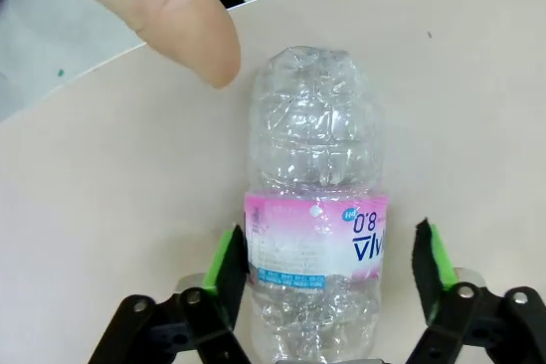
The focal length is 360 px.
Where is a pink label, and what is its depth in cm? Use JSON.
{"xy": [314, 243], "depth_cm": 12.1}
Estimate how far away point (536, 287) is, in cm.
18.2
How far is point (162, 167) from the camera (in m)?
0.165
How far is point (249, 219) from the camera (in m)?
0.131
